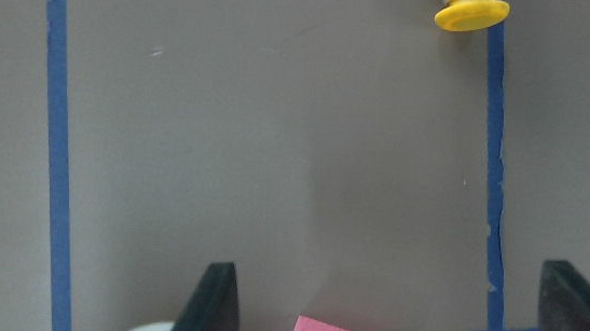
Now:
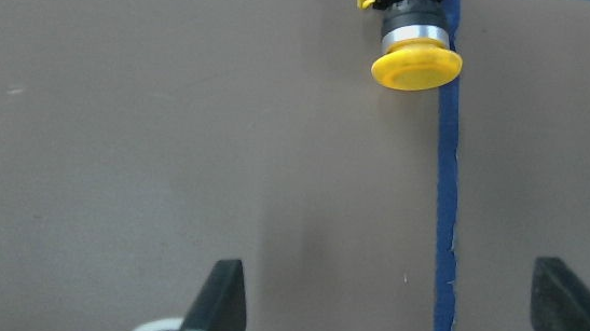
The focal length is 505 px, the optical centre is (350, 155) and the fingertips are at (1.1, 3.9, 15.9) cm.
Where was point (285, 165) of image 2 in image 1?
[365, 101]
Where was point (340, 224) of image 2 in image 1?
[410, 146]
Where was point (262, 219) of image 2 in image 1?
[349, 148]
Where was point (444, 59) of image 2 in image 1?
[496, 8]
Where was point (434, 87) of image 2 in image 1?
[484, 27]
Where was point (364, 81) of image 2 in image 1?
[425, 25]
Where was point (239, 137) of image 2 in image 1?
[330, 81]
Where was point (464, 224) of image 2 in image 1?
[509, 139]
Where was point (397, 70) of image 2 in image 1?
[457, 19]
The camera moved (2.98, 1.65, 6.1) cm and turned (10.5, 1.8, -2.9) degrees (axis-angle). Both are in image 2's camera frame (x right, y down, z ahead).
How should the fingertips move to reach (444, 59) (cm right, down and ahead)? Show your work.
In image 1: (496, 8)
Lens distortion: small
With the camera's turn undone = (496, 8) rotated by (-10.5, -1.8, 2.9) degrees = (479, 112)
Parallax in y = 112 − 59 = 53 px
Pixels from centre = 112 − 155 = -43 px
Depth = (focal length × move down − pixels from centre × move ahead) ÷ parallax = (505 × 1.65 − (-43) × 6.1) ÷ 53 = (833.25 − (-262.3)) ÷ 53 = 1095.55 ÷ 53 = 20.7 cm
Right of the camera = (x − centre x) × depth ÷ focal length = (444 − 350) × 20.7 ÷ 505 = 3.9 cm
Down from the camera = (y − centre y) × depth ÷ focal length = (59 − 155) × 20.7 ÷ 505 = -3.9 cm
From the fingertips = (right, down, depth) − fingertips = (3.9, -3.9, 20.7) − (1.1, 3.9, 15.9) = (2.8, -7.8, 4.8) cm
If I closed now, would that point be between the fingertips? no
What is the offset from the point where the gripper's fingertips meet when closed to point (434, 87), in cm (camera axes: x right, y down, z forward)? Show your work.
In image 1: (484, 27)
Lens distortion: small
With the camera's turn undone = (484, 27) rotated by (-10.5, -1.8, 2.9) degrees = (467, 129)
Parallax in y = 129 − 87 = 42 px
Pixels from centre = 129 − 155 = -26 px
Depth = (focal length × move down − pixels from centre × move ahead) ÷ parallax = (505 × 1.65 − (-26) × 6.1) ÷ 42 = (833.25 − (-158.6)) ÷ 42 = 991.85 ÷ 42 = 23.6 cm
Right of the camera = (x − centre x) × depth ÷ focal length = (434 − 350) × 23.6 ÷ 505 = 3.9 cm
Down from the camera = (y − centre y) × depth ÷ focal length = (87 − 155) × 23.6 ÷ 505 = -3.2 cm
From the fingertips = (right, down, depth) − fingertips = (3.9, -3.2, 23.6) − (1.1, 3.9, 15.9) = (2.8, -7.1, 7.7) cm
If I closed now, would that point be between the fingertips? no
